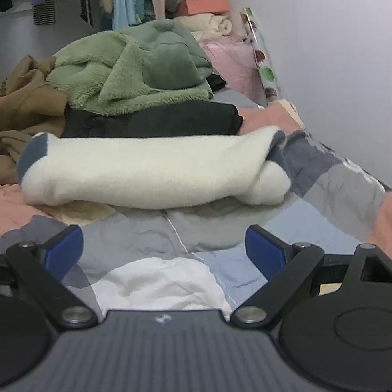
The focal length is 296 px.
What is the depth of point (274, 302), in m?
0.060
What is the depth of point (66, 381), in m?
0.037
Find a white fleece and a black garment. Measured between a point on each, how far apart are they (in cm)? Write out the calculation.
White fleece: pixel (152, 171), depth ~ 53.5 cm
Black garment: pixel (152, 121), depth ~ 73.6 cm
Offset in the image plane ~ 11.7 cm
Depth offset = 73.6 - 53.5 = 20.1 cm
Distance = sqrt(offset in the image plane**2 + depth offset**2) = sqrt(11.7**2 + 20.1**2) = 23.3 cm
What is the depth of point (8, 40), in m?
2.301
